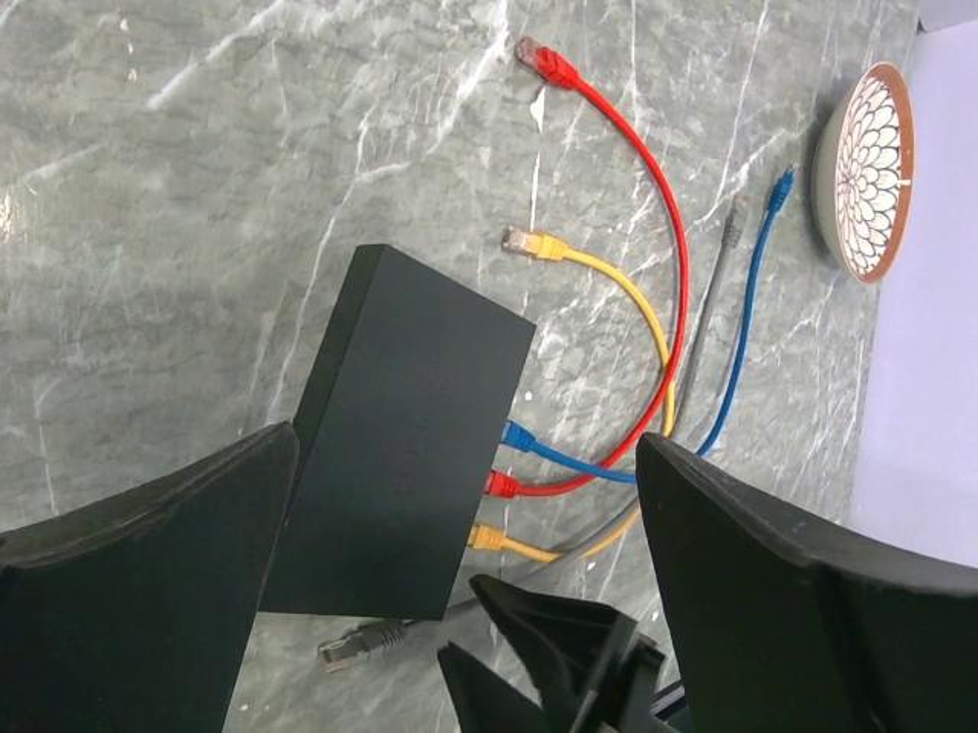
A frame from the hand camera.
Q: How far should the end effector advance along its axis to be level with the yellow plug @ (538, 245)?
A: 7.1 in
Q: Say whether the arm needs to shift left or right to align with the yellow plug @ (538, 245).
A: right
